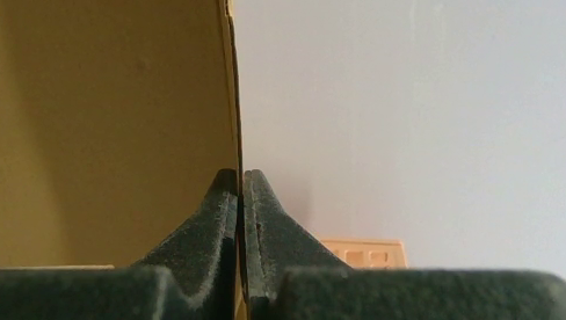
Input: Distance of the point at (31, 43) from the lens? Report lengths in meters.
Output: 0.167 meters.
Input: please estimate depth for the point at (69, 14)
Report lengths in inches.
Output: The point at (69, 14) sits about 6.4 inches away.
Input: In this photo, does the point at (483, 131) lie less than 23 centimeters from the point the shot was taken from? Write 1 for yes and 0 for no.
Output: 0
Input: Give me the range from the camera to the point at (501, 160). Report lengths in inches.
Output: I'd say 18.9 inches.
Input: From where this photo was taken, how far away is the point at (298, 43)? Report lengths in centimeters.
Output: The depth is 44.6 centimeters.
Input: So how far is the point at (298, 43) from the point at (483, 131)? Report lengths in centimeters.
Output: 18.5 centimeters
